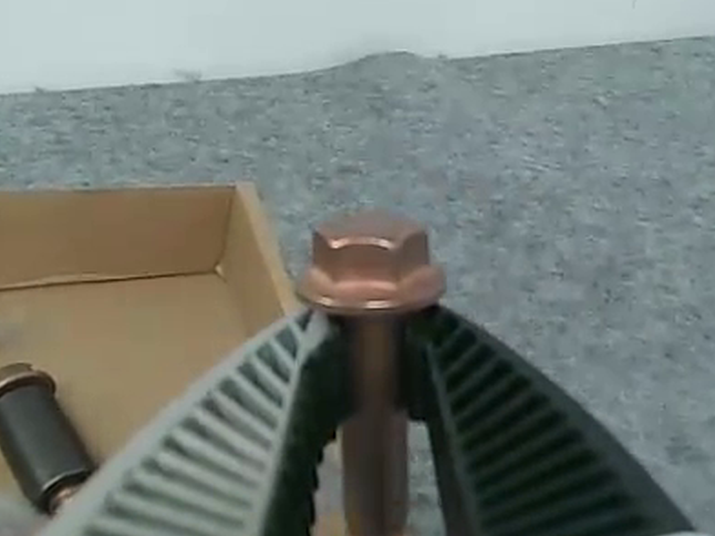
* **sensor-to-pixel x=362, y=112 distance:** 50.9 cm
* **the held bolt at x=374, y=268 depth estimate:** 11.3 cm
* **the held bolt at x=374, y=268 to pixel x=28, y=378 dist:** 21.9 cm
